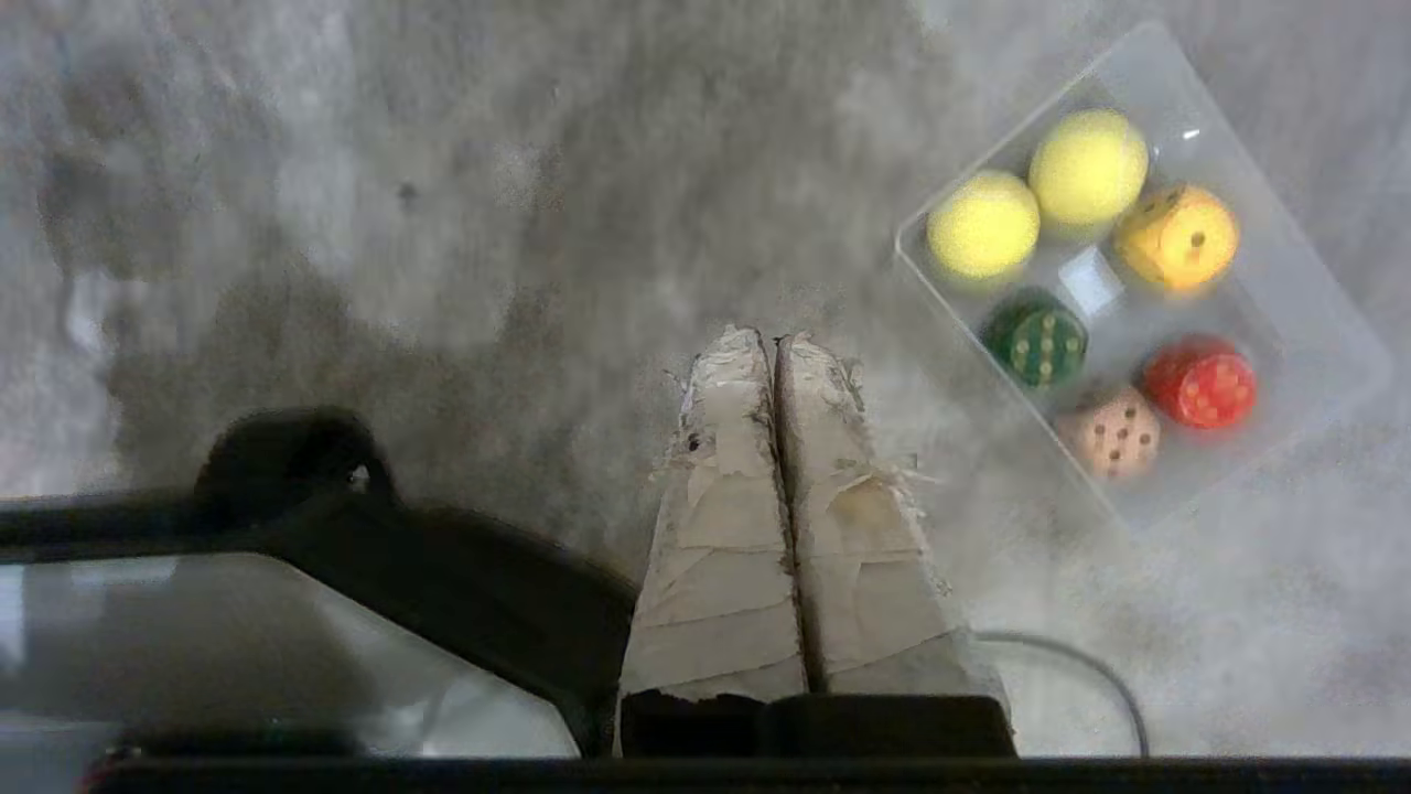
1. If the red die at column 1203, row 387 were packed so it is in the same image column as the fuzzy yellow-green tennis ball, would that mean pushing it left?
yes
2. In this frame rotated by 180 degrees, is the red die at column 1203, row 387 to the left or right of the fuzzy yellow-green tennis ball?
left
